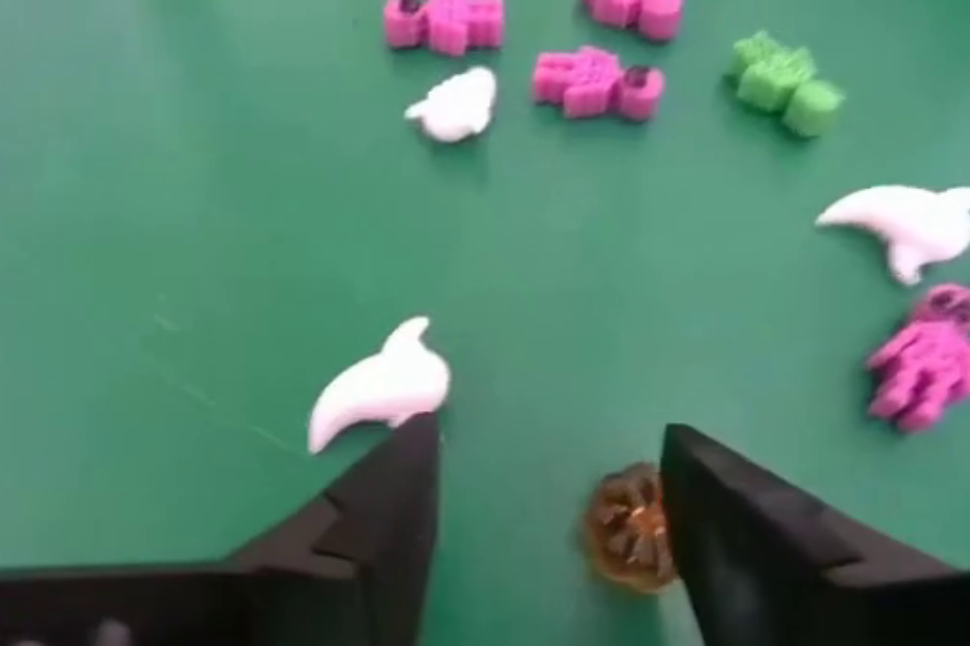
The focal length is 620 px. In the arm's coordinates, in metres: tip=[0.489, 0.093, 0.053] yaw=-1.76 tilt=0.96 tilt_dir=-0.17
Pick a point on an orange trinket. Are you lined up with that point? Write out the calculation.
Orange trinket: at (627, 530)
Spot straight below the gripper: (548, 496)
Offset right in the picture ≈ 0.016 m
Offset up in the picture ≈ -0.007 m
Picture right, in the arm's axes = (cos(yaw), sin(yaw)) = (cos(-1.76), sin(-1.76)) = (-0.188, -0.982)
Picture up, in the arm's axes = (-sin(yaw), cos(yaw)) = (0.982, -0.188)
Move = offset right × picture right + offset up × picture up = 0.016 × (-0.188, -0.982) + (-0.007) × (0.982, -0.188) = (-0.010, -0.014) m
Target = tip + move = (0.489, 0.093) + (-0.010, -0.014) = (0.479, 0.079) m
Length of the move = √((-0.010)² + (-0.014)²) = 0.017 m
Lined up (within 0.02 m)? 0.017 < 0.02, so yes
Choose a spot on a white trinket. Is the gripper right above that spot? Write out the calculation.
White trinket: at (380, 383)
Spot straight below the gripper: (548, 496)
Offset right in the picture ≈ -0.036 m
Offset up in the picture ≈ 0.022 m
Picture right, in the arm's axes = (cos(yaw), sin(yaw)) = (cos(-1.76), sin(-1.76)) = (-0.188, -0.982)
Picture up, in the arm's axes = (-sin(yaw), cos(yaw)) = (0.982, -0.188)
Move = offset right × picture right + offset up × picture up = -0.036 × (-0.188, -0.982) + 0.022 × (0.982, -0.188) = (0.028, 0.031) m
Target = tip + move = (0.489, 0.093) + (0.028, 0.031) = (0.517, 0.124) m
Length of the move = √(0.028² + 0.031²) = 0.042 m
Lined up (within 0.02 m)? 0.042 ≥ 0.02, so no
